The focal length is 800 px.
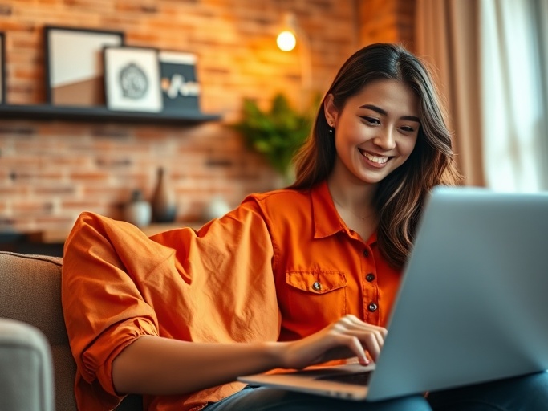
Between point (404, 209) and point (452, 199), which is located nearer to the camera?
point (452, 199)

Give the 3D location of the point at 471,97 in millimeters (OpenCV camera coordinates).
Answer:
(1017, -556, 4095)

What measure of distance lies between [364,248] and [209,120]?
113 inches

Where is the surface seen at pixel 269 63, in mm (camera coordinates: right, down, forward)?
(-28, -844, 4723)

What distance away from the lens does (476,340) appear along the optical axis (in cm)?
106

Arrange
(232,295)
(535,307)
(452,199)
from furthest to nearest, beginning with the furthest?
(232,295)
(535,307)
(452,199)

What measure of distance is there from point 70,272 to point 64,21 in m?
3.12

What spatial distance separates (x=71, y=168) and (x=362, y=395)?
348 centimetres

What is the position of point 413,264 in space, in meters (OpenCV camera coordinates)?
(0.16, 0.07, 0.91)

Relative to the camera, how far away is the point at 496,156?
396 centimetres

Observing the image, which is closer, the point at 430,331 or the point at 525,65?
the point at 430,331

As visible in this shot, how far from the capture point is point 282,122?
14.8ft

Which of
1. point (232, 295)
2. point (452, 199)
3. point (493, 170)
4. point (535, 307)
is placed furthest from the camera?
point (493, 170)

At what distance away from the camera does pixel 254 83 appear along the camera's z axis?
4666 millimetres

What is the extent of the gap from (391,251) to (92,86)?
9.65 feet

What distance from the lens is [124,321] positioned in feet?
4.15

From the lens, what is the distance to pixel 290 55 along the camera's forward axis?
479cm

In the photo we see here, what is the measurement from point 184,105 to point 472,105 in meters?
1.54

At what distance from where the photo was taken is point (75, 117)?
4.16 metres

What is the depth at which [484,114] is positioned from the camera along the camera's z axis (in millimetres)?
3960

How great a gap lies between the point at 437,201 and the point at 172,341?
523 mm

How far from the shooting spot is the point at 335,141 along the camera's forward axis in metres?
1.75
